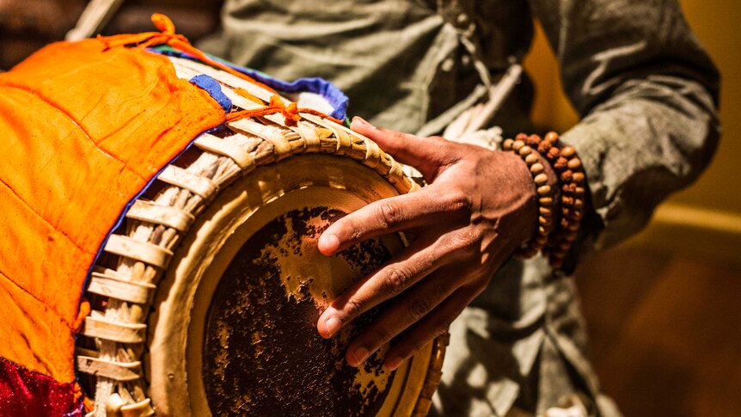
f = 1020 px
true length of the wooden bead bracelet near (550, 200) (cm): 9.0
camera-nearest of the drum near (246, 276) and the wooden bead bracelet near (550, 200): drum
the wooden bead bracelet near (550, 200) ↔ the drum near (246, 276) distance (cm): 22.7
